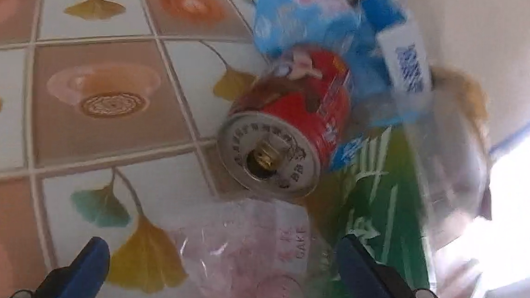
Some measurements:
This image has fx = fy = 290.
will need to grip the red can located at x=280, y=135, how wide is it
Something like 60 mm.
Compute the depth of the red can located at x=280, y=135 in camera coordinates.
About 149 mm from the camera.
